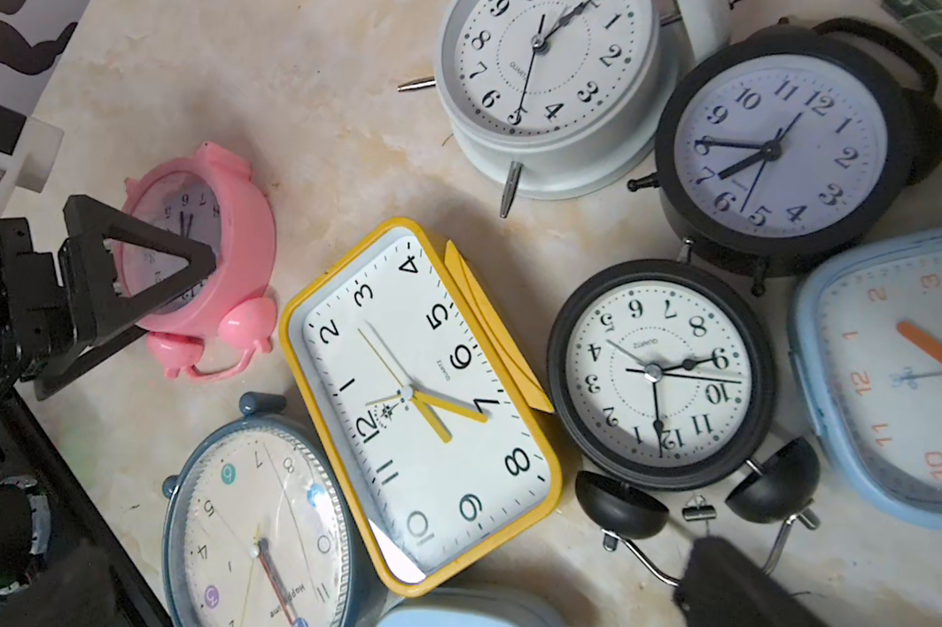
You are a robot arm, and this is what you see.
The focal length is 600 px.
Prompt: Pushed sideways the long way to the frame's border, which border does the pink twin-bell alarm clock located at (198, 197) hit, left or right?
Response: right

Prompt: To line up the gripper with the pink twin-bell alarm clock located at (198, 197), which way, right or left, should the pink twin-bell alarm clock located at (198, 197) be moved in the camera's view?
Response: right

